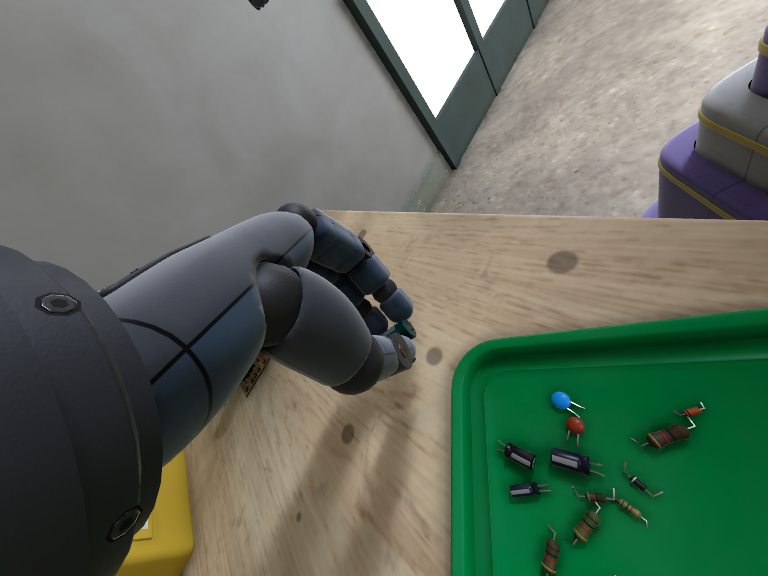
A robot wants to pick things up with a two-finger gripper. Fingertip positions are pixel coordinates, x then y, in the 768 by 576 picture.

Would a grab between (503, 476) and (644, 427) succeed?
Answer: No

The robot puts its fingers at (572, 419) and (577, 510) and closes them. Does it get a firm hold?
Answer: Yes

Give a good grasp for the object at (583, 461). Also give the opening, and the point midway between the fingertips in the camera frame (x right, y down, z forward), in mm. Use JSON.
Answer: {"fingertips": [[570, 420], [581, 508]], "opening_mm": 29, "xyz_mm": [73, 67, 105]}

